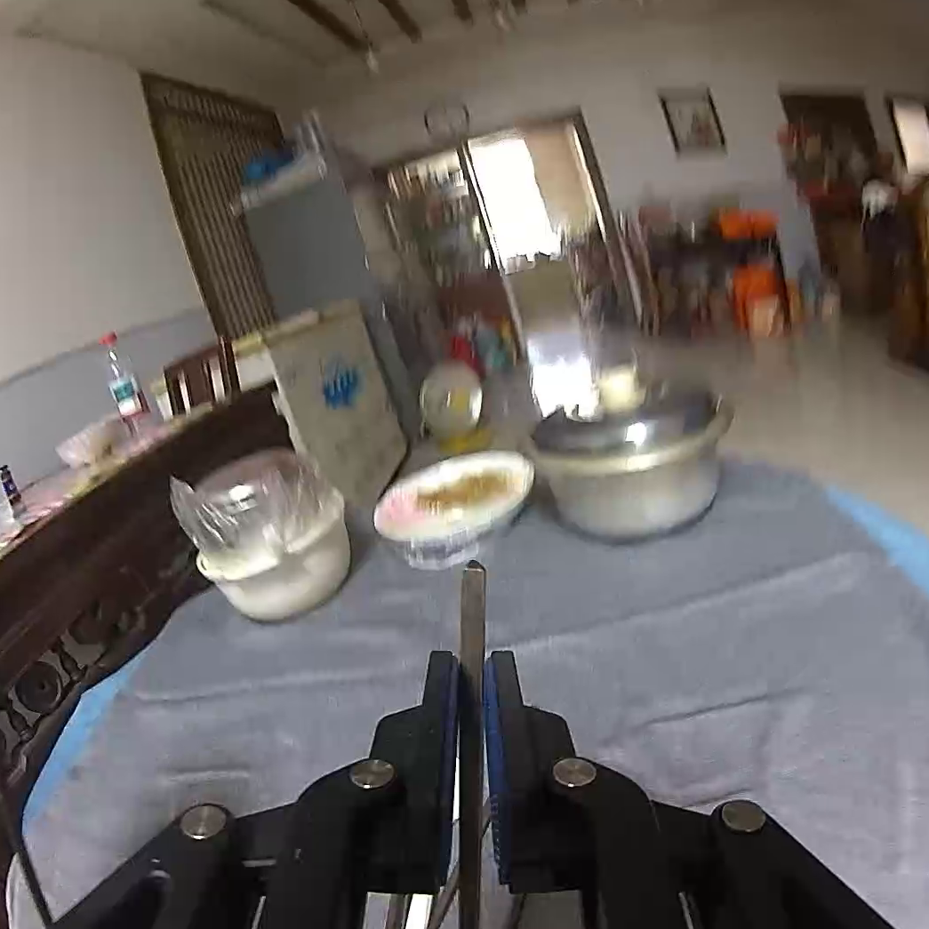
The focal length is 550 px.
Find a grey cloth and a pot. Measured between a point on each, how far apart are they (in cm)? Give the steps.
Grey cloth: pixel (757, 656), depth ≈ 33.8 cm
Pot: pixel (629, 463), depth ≈ 45.7 cm
Difference in the image plane ≈ 15.9 cm
Depth difference = 45.7 - 33.8 = 11.9 cm
Distance = √(difference in the image plane² + depth difference²) = √(15.9² + 11.9²) = 19.9 cm
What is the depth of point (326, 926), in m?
0.051
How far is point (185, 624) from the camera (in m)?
0.619
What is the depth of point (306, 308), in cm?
286.5
